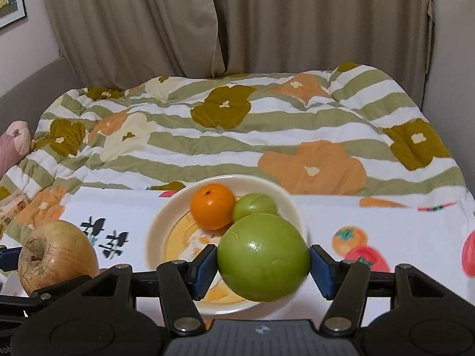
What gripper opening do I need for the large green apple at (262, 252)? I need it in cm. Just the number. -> 4.7
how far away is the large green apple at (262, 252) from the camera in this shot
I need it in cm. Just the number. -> 12.0
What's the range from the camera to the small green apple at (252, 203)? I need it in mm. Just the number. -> 301
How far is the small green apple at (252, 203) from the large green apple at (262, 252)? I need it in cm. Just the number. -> 18.2
